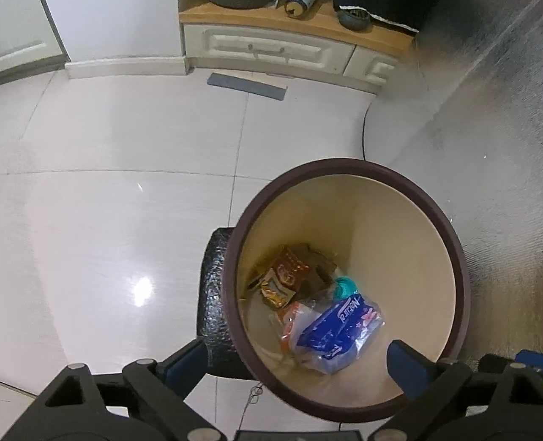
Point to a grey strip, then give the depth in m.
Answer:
[247, 86], 0.945 m

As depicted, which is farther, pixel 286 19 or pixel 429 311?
pixel 286 19

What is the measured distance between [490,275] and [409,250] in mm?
125

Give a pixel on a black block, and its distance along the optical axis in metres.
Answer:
[213,301], 0.514 metres

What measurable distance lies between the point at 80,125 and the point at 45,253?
411mm

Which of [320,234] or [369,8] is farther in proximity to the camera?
[369,8]

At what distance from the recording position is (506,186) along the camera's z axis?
33.0 cm

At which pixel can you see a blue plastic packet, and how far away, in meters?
(340, 326), 0.427 meters

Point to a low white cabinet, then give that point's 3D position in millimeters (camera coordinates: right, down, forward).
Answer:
(264, 51), at (-30, -521, 871)

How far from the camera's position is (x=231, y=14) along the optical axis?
736 mm

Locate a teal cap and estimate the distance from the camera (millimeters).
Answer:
[345, 287], 494 millimeters

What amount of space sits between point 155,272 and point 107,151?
398 mm

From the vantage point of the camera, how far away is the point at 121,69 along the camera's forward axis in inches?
35.20

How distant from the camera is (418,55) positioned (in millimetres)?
612

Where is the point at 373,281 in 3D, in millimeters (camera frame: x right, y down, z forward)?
(155, 90, 454)

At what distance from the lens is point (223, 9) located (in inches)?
29.17

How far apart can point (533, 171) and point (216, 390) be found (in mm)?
764

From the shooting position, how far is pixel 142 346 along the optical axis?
26.83 inches

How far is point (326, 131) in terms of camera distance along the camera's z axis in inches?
36.40

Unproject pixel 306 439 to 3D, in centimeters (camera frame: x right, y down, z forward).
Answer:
(0.7, 4.5, 5.4)

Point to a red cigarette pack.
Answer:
[282,278]

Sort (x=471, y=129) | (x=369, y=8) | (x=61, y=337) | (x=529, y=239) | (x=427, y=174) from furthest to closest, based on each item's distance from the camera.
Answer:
1. (x=369, y=8)
2. (x=61, y=337)
3. (x=427, y=174)
4. (x=471, y=129)
5. (x=529, y=239)

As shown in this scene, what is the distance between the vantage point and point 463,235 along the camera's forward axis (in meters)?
0.412
